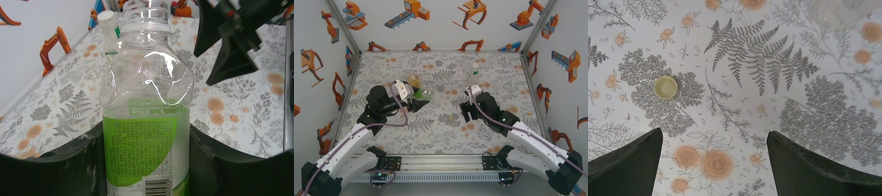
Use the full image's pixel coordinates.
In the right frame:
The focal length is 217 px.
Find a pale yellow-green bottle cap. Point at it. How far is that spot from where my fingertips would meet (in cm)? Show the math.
Where the fingertips would meet: pixel (714, 133), depth ≈ 14.9 cm
Pale yellow-green bottle cap: pixel (666, 86), depth ≈ 28.9 cm
Ahead = object depth − fingertip depth = 28.9 − 14.9 = 14.0 cm
Right of the fingertips ≈ -6.6 cm
Down from the fingertips ≈ -4.5 cm
Distance = √(ahead² + right² + down²) = √(14.0² + (-6.6)² + (-4.5)²) = 16.1 cm
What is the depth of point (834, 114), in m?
0.293
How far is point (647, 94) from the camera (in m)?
0.288
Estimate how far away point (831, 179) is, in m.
0.068
